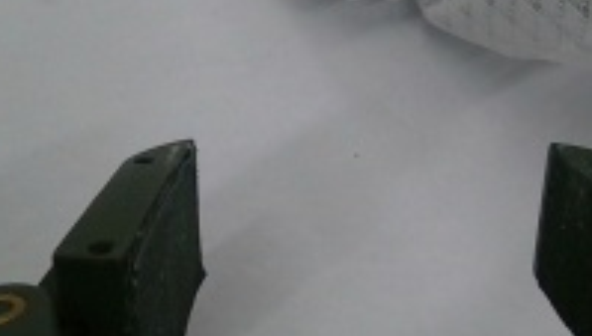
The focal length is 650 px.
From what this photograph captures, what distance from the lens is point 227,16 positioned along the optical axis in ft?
0.541

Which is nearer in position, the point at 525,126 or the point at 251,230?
the point at 251,230

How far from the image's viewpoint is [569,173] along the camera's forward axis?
0.310 ft

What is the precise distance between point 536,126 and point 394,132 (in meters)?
0.043

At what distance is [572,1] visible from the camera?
0.489ft

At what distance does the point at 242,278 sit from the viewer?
0.138 metres

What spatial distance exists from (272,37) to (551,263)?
0.094m

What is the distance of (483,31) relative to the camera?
16.7 centimetres

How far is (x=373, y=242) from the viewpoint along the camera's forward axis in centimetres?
14.9

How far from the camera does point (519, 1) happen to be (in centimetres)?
15.7

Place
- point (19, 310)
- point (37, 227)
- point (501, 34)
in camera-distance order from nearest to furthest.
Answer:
point (19, 310)
point (37, 227)
point (501, 34)

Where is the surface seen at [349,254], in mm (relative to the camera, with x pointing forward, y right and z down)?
(146, 12, 20)

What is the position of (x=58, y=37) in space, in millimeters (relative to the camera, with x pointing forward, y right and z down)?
(151, -55, -30)

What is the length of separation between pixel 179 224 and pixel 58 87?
0.069 metres

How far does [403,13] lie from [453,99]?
0.029m

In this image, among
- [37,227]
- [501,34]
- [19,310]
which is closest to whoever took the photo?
[19,310]

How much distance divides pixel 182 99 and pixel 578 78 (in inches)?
4.53

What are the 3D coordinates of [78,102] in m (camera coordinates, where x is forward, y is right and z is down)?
(0.146, -0.049, -0.015)

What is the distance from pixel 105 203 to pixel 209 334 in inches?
2.24

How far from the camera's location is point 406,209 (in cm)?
15.4

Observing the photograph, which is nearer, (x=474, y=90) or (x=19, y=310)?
(x=19, y=310)

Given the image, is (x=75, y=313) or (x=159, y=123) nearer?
(x=75, y=313)

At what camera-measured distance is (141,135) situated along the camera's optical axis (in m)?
0.146
